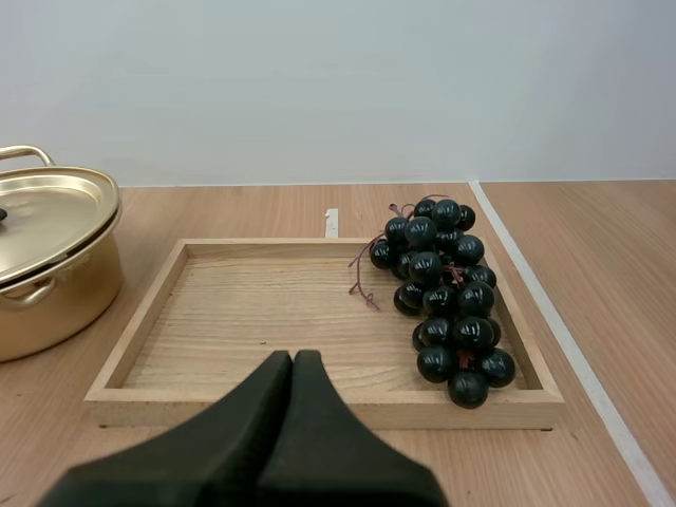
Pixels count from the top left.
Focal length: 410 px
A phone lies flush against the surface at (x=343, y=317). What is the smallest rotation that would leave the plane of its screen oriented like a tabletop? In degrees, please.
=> 0°.
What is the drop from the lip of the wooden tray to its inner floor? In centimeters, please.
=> 1.6 centimetres.
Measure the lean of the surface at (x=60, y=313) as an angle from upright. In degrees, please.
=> 14°.
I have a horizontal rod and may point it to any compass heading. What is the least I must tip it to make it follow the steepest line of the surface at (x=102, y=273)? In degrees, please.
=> 76°.
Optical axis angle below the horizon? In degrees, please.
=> 36°.
